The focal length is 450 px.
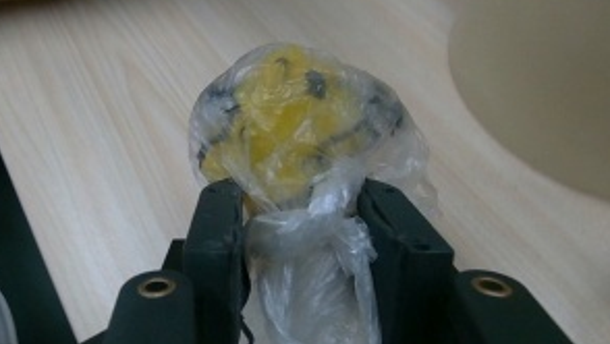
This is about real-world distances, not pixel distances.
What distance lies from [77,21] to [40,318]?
0.504 feet

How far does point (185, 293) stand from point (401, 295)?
1.43 inches

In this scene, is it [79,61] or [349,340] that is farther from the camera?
[79,61]

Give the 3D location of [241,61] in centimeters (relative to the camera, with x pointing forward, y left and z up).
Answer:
(13.3, 1.9, 3.3)

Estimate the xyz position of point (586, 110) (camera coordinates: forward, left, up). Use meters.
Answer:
(0.152, -0.088, 0.019)

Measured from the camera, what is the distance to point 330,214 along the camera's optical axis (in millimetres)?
95

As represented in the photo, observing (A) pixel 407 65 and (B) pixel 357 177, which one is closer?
(B) pixel 357 177

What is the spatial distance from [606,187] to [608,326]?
49 millimetres

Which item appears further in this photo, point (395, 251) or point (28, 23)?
point (28, 23)

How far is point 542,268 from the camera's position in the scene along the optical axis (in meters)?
0.163

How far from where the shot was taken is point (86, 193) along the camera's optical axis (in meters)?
0.174

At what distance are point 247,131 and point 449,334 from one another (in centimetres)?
6.4

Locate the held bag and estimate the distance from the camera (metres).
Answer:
[312, 272], 0.090 metres

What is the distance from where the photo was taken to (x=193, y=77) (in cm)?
20.3

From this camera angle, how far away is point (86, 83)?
0.660 ft

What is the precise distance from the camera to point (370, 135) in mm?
116

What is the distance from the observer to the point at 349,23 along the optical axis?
21.9 centimetres

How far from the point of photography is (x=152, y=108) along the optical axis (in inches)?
7.67
